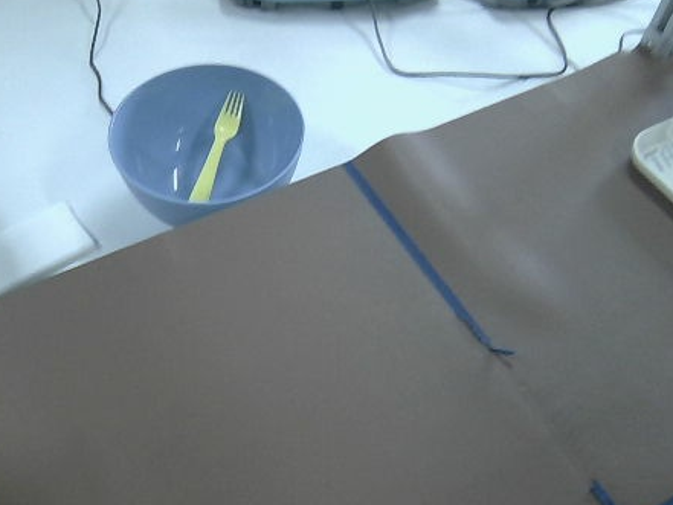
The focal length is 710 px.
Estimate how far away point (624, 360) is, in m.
0.589
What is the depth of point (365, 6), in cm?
104.4
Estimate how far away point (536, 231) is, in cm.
67.1
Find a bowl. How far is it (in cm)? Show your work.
Pixel: (159, 139)
Endpoints: (120, 169), (293, 102)
Size in the image = √((293 - 120)² + (169 - 102)²) = 186 px
True size ≈ 20.8 cm
Depth = focal length × true size / size in the image = 710 × 20.8 / 186 = 79.4 cm
